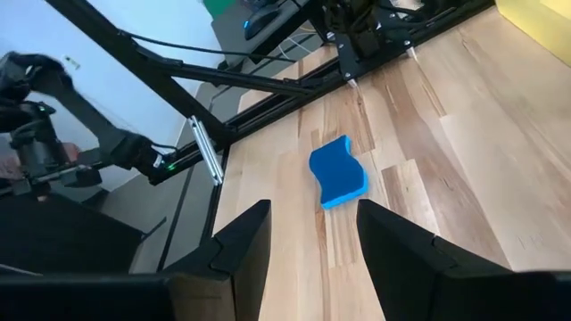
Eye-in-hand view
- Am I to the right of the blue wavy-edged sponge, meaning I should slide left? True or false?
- False
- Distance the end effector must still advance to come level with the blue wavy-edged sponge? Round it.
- Around 11 in
